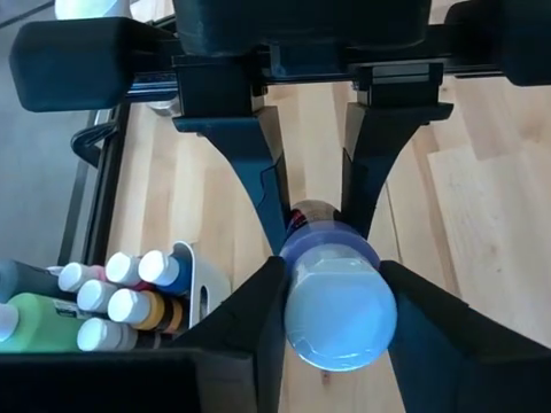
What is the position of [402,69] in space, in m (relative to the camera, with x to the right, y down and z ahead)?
(0.043, -0.047, 0.124)

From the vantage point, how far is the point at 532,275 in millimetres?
294

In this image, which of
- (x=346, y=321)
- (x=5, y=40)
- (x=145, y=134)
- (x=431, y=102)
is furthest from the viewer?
(x=5, y=40)

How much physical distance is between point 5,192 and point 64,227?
58.0cm

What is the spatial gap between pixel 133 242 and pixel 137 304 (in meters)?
0.178

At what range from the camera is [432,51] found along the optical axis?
12.3 cm

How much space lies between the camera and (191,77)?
0.124 metres

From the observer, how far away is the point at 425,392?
0.072m

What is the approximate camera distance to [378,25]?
0.066 m

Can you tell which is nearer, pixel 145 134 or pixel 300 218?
pixel 300 218

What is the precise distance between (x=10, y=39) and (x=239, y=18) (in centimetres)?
354.7

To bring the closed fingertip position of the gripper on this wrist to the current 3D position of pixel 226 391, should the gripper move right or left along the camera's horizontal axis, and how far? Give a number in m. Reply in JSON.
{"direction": "left", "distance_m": 0.023}

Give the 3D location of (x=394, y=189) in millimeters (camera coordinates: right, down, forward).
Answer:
(121, -17, 371)

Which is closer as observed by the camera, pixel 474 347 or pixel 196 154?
pixel 474 347

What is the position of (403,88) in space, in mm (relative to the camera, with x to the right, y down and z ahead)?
(44, -40, 124)

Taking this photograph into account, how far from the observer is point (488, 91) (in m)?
0.372

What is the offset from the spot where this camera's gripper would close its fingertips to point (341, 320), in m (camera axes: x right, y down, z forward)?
(-0.002, 0.006, -0.025)

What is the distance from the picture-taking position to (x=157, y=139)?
538mm

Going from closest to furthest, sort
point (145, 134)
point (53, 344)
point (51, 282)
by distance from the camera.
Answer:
point (53, 344)
point (51, 282)
point (145, 134)

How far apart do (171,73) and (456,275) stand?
0.288 meters

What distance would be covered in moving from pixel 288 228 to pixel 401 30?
9.0 centimetres

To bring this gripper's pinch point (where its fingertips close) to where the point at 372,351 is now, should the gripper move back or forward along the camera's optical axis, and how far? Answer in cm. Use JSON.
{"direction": "back", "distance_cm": 2.5}

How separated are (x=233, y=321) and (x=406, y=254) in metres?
0.303

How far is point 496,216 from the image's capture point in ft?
1.058

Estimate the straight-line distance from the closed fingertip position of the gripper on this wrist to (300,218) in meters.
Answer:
0.035

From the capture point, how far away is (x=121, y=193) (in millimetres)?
524

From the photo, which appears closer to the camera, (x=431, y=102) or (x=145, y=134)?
(x=431, y=102)
